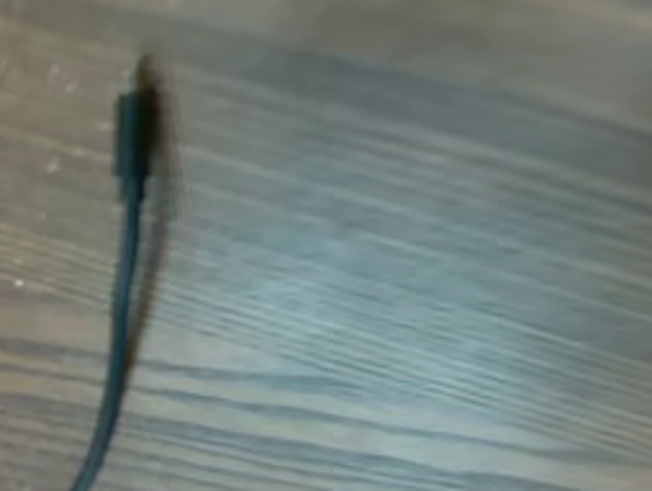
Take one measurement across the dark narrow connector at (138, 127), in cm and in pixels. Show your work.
Real span ≈ 3.6 cm
Endpoints: (138, 62), (138, 199)
Span in pixels = 199 − 62 = 137 px
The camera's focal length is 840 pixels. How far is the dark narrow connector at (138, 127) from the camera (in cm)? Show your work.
Depth = focal length × real span / span in pixels = 840 × 3.6 / 137 = 22.1 cm
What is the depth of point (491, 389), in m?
0.222
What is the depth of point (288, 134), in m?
0.206
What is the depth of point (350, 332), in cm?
22.5
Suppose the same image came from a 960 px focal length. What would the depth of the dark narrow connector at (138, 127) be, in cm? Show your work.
Depth = focal length × real span / span in pixels = 960 × 3.6 / 137 = 25.2 cm
